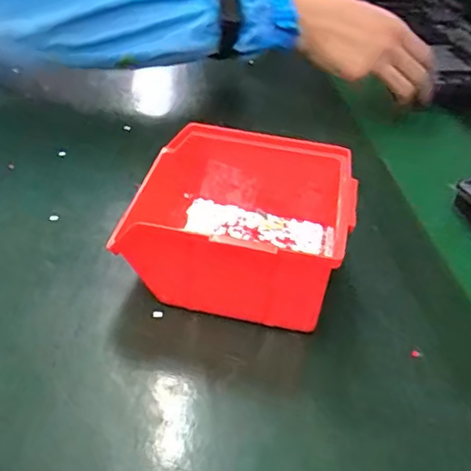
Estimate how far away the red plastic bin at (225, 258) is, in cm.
36.9
